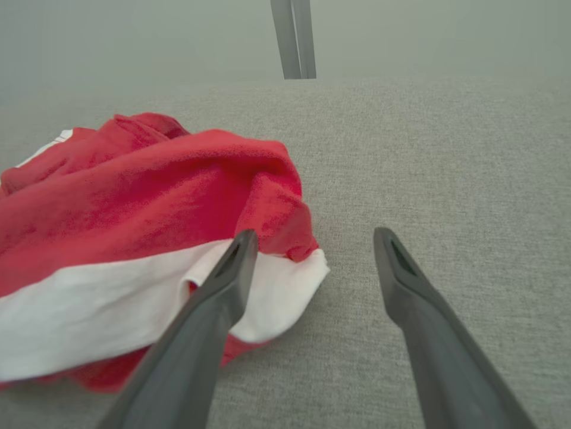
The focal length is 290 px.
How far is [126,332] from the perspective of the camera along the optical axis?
111mm

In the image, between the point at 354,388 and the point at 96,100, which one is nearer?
the point at 354,388

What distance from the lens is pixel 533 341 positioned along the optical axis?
0.118 metres

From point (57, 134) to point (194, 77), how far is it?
449mm

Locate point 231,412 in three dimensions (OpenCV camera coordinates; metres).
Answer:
(-0.023, 0.084, 0.126)

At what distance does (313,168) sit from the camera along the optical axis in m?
0.216

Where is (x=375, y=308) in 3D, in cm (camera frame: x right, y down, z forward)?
(4.4, 4.6, 14.1)

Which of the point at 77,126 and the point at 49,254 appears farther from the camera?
the point at 77,126

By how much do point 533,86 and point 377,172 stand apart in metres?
0.206

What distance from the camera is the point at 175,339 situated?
0.066 m

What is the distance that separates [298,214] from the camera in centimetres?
11.7

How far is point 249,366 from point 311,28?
0.611 m

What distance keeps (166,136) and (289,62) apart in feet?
1.843

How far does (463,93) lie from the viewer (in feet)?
0.878

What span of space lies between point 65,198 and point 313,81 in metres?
0.294

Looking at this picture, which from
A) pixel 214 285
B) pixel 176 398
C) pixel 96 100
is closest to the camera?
pixel 176 398

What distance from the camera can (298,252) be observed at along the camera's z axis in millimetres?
127

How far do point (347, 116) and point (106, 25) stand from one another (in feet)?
2.293

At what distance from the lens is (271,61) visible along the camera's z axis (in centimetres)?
63.6

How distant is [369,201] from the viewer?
0.186 m

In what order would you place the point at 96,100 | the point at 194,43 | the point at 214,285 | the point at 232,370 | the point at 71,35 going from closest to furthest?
the point at 214,285
the point at 232,370
the point at 96,100
the point at 194,43
the point at 71,35

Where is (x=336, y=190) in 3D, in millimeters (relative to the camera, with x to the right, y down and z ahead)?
(35, -16, 197)

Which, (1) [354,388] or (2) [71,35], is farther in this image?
(2) [71,35]
